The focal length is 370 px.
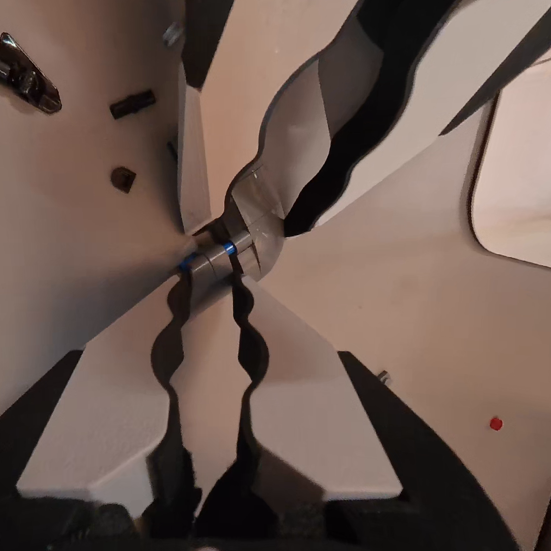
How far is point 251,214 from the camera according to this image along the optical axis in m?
0.151

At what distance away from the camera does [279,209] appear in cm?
16.7

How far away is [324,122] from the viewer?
180 mm

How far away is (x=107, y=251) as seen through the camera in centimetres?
13.5

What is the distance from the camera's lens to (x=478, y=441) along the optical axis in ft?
0.879

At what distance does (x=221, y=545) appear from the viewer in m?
0.048

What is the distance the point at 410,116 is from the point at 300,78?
70 millimetres

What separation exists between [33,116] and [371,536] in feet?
0.488

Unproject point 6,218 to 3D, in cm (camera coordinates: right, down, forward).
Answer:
(-9.4, -1.9, 11.7)

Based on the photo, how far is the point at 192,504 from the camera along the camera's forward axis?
0.536ft

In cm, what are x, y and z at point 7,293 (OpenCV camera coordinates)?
(-9.7, 0.7, 11.8)

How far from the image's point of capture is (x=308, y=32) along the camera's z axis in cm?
8.9

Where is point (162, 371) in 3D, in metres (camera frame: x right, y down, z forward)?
(-0.030, 0.025, 0.090)

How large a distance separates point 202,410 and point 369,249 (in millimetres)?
114

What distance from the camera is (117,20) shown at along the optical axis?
0.131 meters
